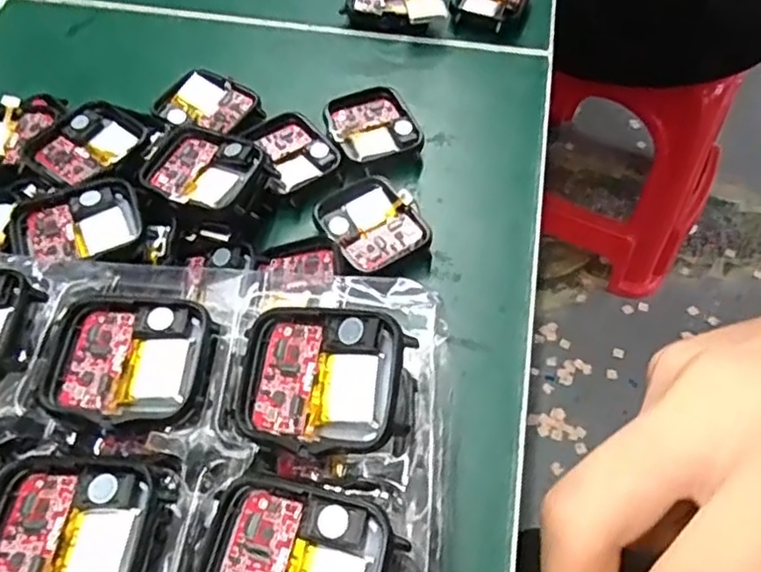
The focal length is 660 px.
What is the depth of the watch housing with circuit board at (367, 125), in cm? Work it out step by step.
Edge pixels: (328, 133), (411, 115)
True size ≈ 3.9 cm
Size in the image = √((411 − 328)² + (133 − 115)²) = 85 px
Distance from the camera = focal length × true size / size in the image = 660 × 3.9 / 85 = 30.3 cm
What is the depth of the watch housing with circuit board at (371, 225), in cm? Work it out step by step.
Edge pixels: (328, 238), (411, 195)
True size ≈ 3.8 cm
Size in the image = √((411 − 328)² + (238 − 195)²) = 93 px
Distance from the camera = focal length × true size / size in the image = 660 × 3.8 / 93 = 27.0 cm
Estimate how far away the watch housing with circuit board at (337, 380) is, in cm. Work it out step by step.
Edge pixels: (236, 390), (414, 390)
True size ≈ 4.7 cm
Size in the image = 414 − 236 = 178 px
Distance from the camera = focal length × true size / size in the image = 660 × 4.7 / 178 = 17.4 cm
